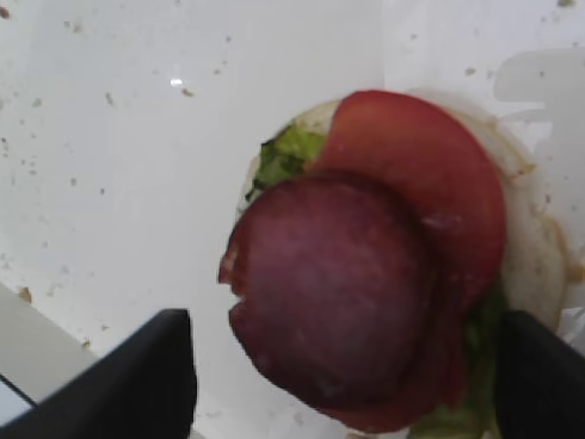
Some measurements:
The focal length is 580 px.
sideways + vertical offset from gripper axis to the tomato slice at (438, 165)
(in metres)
I'd say 0.021 m to the right and 0.033 m up.
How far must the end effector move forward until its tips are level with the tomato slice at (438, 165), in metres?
Close to 0.024 m.
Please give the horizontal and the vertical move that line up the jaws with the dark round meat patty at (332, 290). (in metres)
The offset is 0.003 m to the left and 0.006 m up.
